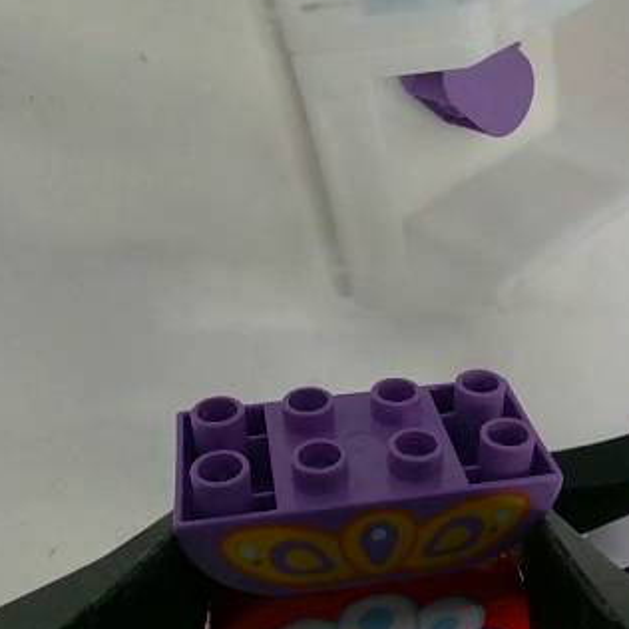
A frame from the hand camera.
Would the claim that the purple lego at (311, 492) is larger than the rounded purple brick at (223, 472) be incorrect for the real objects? No.
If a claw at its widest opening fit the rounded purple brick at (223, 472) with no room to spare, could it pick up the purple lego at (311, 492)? No.
